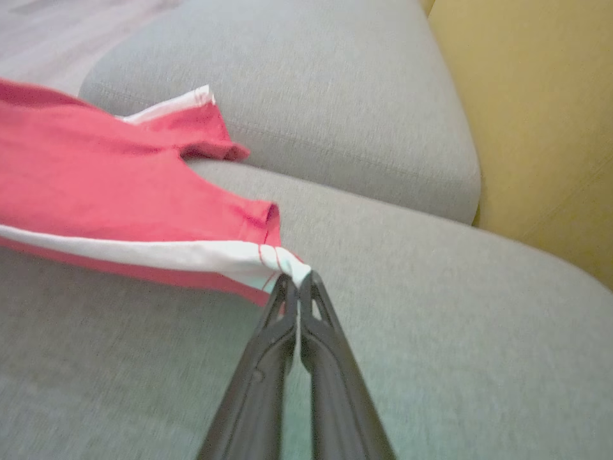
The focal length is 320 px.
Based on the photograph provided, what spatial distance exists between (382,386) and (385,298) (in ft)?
0.20

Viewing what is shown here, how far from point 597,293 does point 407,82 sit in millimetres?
399

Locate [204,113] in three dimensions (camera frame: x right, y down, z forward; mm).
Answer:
(-111, -126, 348)

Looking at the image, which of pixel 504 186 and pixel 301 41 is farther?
pixel 301 41

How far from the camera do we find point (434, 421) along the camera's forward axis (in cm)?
15.4

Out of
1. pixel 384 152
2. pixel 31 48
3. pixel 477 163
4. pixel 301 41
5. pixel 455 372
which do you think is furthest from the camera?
pixel 31 48

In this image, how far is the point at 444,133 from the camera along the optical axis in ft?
1.50

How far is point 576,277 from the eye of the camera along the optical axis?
0.29 m

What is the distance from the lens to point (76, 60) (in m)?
1.05

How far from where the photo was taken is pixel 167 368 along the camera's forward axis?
14.0cm

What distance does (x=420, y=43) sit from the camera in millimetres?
720

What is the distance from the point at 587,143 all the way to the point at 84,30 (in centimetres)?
161.0

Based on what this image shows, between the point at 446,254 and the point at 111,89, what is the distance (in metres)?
0.41

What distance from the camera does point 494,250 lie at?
0.915ft

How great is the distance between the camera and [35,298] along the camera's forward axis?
0.478ft

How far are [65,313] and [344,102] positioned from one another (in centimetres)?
38.7

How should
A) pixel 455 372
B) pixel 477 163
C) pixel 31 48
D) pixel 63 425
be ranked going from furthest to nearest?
1. pixel 31 48
2. pixel 477 163
3. pixel 455 372
4. pixel 63 425

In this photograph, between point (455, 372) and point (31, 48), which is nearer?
point (455, 372)

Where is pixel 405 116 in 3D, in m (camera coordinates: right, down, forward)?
(0.135, -0.155, 0.448)

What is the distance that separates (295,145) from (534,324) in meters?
0.29

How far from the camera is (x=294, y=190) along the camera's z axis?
0.881 ft

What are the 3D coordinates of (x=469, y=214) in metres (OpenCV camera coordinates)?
(0.218, -0.020, 0.430)
